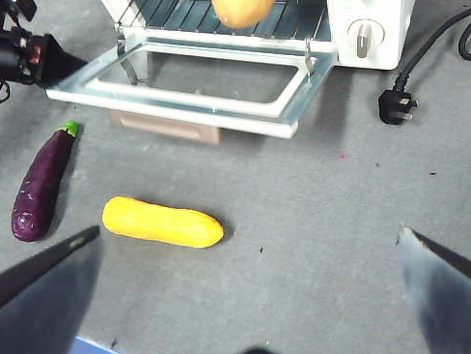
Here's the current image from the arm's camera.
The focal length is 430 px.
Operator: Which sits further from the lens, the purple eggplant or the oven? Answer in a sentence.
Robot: In terms of distance to the camera, between the oven and the purple eggplant the larger belongs to the oven.
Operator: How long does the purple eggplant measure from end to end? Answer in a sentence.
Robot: The real-world length of the purple eggplant comes to approximately 141 millimeters.
